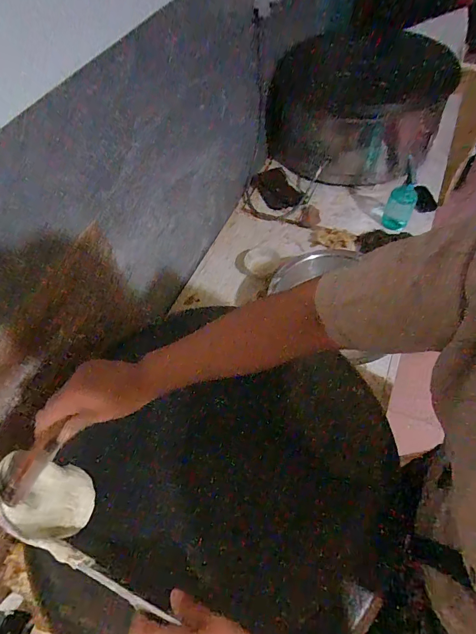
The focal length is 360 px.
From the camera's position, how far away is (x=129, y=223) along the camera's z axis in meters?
0.814

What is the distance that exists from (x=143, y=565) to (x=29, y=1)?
2.411 ft

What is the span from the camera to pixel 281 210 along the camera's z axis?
4.021 feet

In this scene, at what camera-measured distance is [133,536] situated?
0.488 metres

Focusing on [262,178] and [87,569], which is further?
[262,178]

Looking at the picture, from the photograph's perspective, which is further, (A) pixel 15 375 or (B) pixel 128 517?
(A) pixel 15 375

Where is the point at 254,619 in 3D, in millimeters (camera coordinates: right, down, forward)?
(21, 373, 445)

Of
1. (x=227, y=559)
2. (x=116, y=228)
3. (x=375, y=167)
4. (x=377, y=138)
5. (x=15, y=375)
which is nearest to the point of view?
(x=227, y=559)

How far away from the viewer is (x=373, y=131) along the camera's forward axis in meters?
1.002

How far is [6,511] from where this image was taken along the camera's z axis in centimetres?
40.9

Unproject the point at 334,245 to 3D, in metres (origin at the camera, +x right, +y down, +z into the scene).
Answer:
(0.303, -0.226, 1.139)

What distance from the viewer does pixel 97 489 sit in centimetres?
51.2

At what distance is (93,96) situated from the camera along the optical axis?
0.582 meters

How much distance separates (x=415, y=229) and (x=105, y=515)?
3.646 ft

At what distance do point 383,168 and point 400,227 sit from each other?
0.248m

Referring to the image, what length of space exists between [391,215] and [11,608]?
1.370 metres

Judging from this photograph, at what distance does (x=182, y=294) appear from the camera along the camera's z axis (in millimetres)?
1023

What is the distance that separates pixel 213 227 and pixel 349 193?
0.488 metres

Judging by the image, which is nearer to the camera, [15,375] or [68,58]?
[68,58]

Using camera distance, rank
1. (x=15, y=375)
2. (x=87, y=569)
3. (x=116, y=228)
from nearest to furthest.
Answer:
(x=87, y=569)
(x=15, y=375)
(x=116, y=228)

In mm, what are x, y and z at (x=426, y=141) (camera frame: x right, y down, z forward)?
(593, -551, 1138)

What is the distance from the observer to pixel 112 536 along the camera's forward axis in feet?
1.613

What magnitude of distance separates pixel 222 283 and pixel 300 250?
271mm
